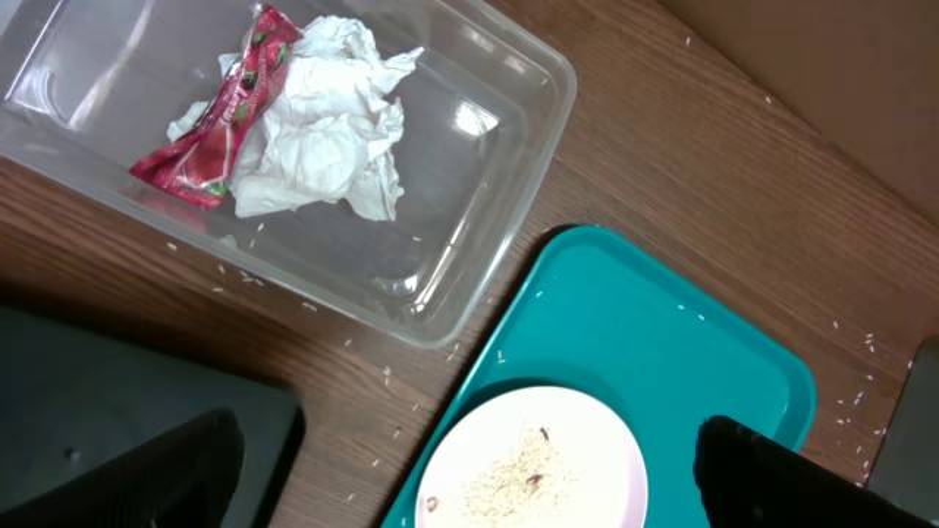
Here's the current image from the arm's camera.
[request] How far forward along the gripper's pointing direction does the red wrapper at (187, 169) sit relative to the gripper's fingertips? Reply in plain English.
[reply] Along where the gripper points, the separation between its tips and the red wrapper at (187, 169) is 0.217 m.
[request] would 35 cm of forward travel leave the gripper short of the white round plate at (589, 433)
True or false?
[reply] False.
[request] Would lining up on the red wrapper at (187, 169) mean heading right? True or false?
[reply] False.
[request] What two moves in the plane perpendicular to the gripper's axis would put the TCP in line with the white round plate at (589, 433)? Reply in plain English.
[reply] The in-plane displacement from the gripper axis to the white round plate at (589, 433) amounts to 0.095 m right and 0.219 m down.
